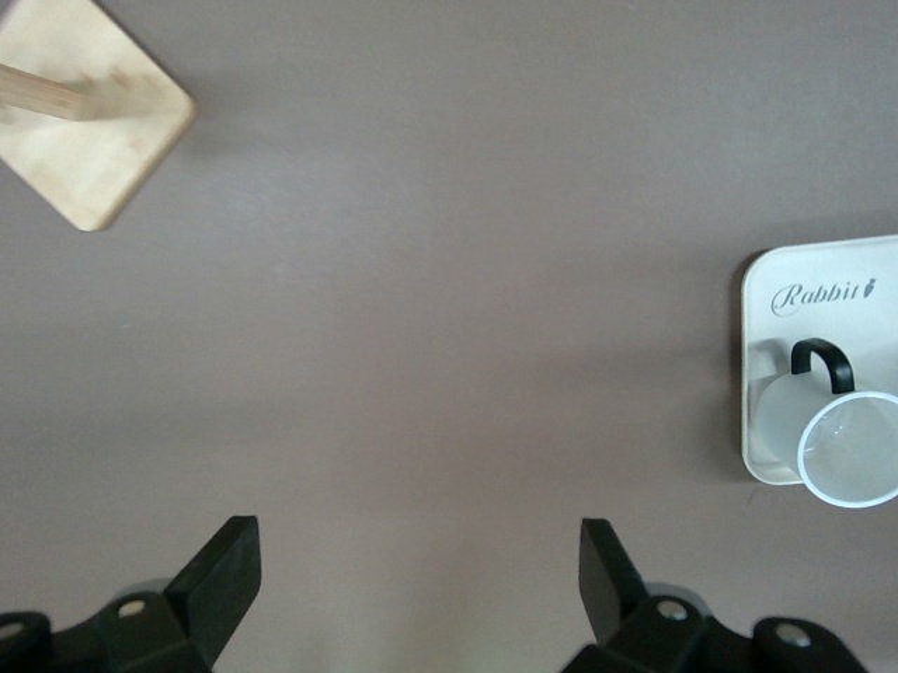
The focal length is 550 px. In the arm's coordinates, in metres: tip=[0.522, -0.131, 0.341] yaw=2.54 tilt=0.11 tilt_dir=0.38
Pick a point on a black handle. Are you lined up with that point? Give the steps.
Black handle: pixel (836, 361)
Going straight down, the gripper lands at: (466, 341)
Gap right in the picture ≈ 0.290 m
Gap up in the picture ≈ -0.006 m
Picture right, in the arm's axes = (cos(yaw), sin(yaw)) = (cos(2.54), sin(2.54)) = (-0.824, 0.566)
Picture up, in the arm's axes = (-sin(yaw), cos(yaw)) = (-0.566, -0.824)
Move = gap right * picture right + gap up * picture up = 0.290 * (-0.824, 0.566) + (-0.006) * (-0.566, -0.824) = (-0.236, 0.169) m
New position = tip + move = (0.522, -0.131) + (-0.236, 0.169) = (0.286, 0.038) m
Length of the move = sqrt((-0.236)^2 + 0.169^2) = 0.290 m
Lined up (within 0.02 m)? 0.290 >= 0.02, so no
